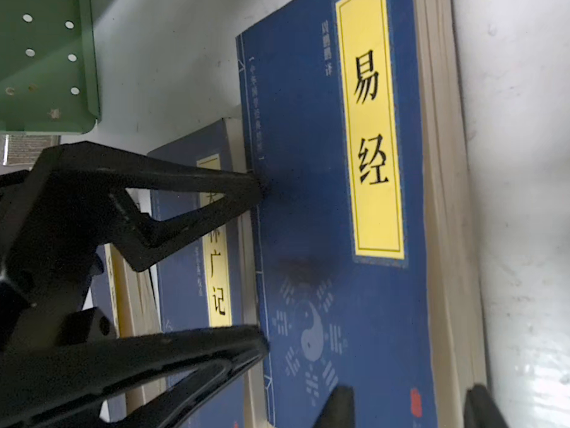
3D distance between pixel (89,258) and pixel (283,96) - 0.115 m
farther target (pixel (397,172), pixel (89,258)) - Pixel (89,258)
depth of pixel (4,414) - 0.140 m
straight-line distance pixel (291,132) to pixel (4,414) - 0.119 m
